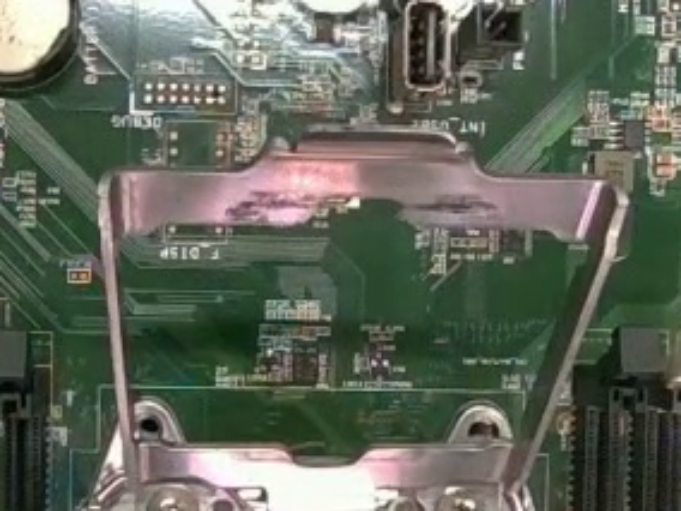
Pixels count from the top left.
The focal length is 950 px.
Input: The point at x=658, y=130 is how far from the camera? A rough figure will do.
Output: 17 centimeters
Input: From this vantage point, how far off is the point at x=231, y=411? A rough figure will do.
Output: 16 centimeters
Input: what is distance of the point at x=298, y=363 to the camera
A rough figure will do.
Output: 16 centimeters
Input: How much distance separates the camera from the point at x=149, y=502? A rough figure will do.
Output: 15 centimeters
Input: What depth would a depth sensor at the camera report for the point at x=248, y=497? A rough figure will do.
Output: 15 centimeters
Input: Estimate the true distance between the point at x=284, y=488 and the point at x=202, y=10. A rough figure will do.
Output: 8 centimeters
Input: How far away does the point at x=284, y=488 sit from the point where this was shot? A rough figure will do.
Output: 15 centimeters
